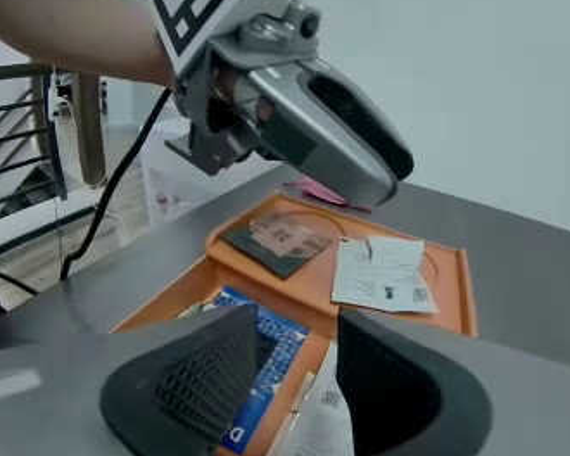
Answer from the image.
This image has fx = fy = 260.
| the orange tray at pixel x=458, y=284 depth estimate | 21.7cm |
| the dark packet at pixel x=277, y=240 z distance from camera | 25.6cm |
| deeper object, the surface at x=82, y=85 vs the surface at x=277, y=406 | The surface at x=82, y=85 |
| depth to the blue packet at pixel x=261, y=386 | 19.6cm |
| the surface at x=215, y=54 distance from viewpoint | 11.7cm |
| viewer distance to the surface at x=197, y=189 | 53.9cm |
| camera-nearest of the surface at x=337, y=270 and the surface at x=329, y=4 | The surface at x=337, y=270 |
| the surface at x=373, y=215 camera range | 46.7cm |
